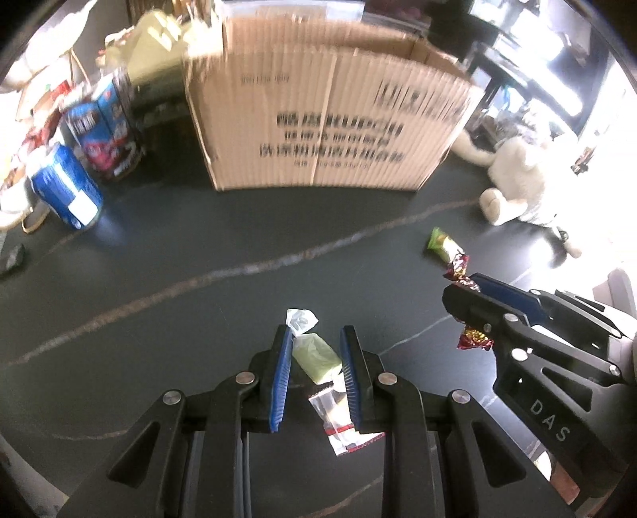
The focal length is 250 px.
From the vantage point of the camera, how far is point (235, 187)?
236mm

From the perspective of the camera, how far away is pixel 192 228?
219 millimetres

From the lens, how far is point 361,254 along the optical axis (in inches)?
8.96

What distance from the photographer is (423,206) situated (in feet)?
0.855

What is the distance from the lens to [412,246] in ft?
0.780

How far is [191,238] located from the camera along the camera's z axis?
8.43 inches

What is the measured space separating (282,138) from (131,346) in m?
0.228

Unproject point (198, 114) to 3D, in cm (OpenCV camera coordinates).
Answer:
(-8.8, -11.8, 14.1)

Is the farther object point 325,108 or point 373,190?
point 373,190

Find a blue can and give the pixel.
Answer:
(65, 187)

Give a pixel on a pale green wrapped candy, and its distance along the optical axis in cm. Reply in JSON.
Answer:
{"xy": [314, 354], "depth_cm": 11.8}

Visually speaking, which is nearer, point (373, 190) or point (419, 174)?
point (419, 174)

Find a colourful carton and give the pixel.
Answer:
(101, 132)

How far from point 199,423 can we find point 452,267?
0.495 feet

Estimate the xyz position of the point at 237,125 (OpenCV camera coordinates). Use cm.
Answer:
(-6.1, -11.4, 16.1)

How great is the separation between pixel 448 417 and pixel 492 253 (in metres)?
0.272

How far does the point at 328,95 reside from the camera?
143 millimetres

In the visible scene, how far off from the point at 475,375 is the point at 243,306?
23.6 cm

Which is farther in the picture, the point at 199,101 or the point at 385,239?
the point at 385,239

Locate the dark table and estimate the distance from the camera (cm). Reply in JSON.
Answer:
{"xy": [167, 255], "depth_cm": 20.5}

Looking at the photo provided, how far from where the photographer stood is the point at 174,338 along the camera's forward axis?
7.07 inches
